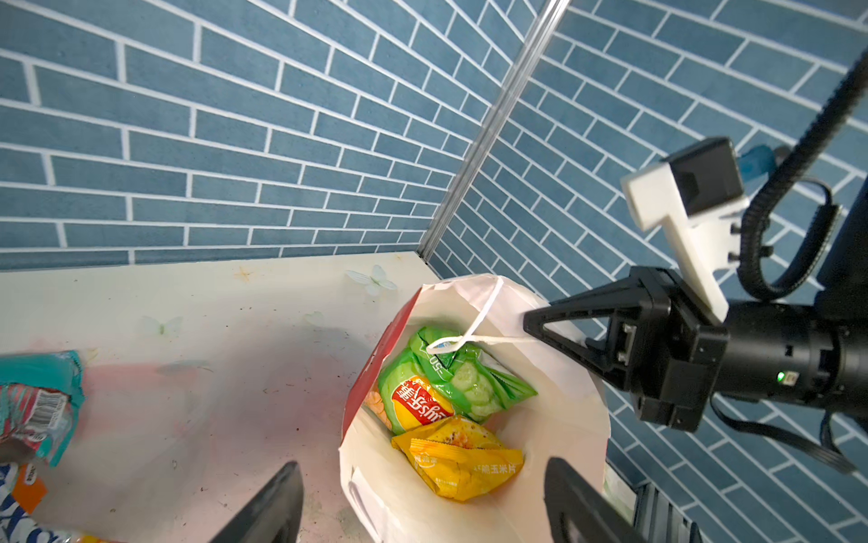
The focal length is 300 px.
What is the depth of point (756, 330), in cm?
16.5
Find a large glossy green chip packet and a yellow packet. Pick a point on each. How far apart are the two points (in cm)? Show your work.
Large glossy green chip packet: at (432, 387), depth ≈ 32.5 cm
Yellow packet: at (459, 459), depth ≈ 31.1 cm
Offset in the image plane ≈ 7.0 cm
Depth offset = 32.5 − 31.1 = 1.4 cm
Distance = √(offset in the image plane² + depth offset²) = √(7.0² + 1.4²) = 7.1 cm
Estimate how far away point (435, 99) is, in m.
0.581
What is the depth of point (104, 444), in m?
0.283
